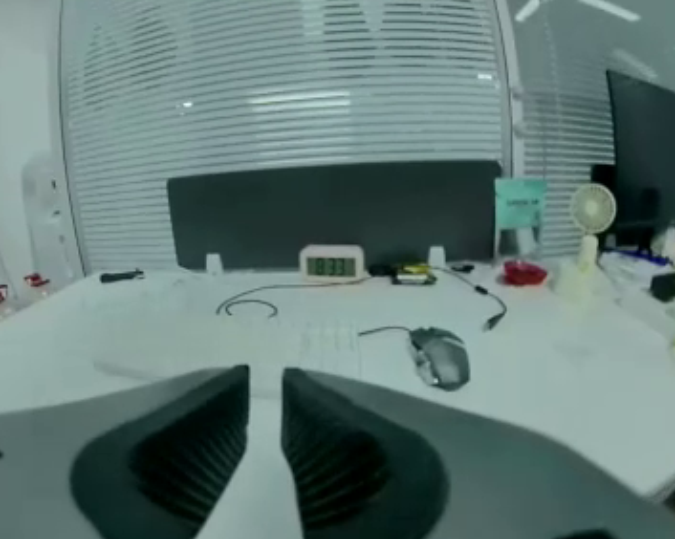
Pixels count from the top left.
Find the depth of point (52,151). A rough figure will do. roughly 0.54m
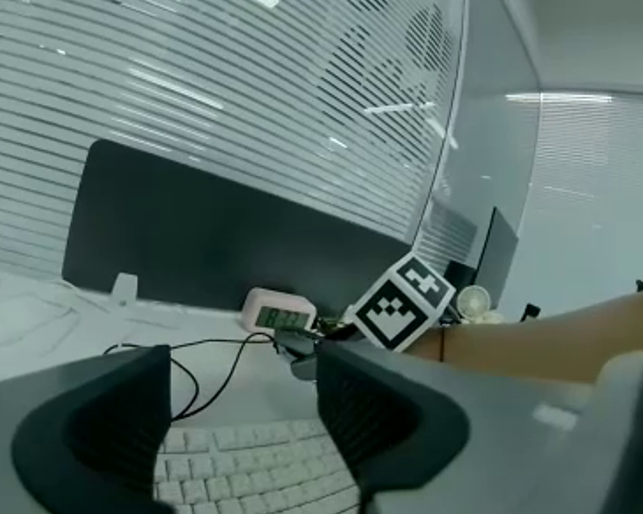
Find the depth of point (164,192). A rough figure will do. roughly 0.34m
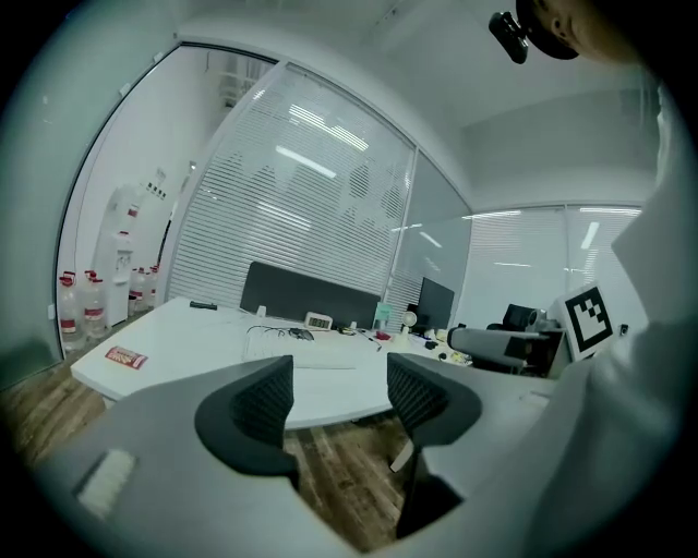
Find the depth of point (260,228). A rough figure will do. roughly 0.74m
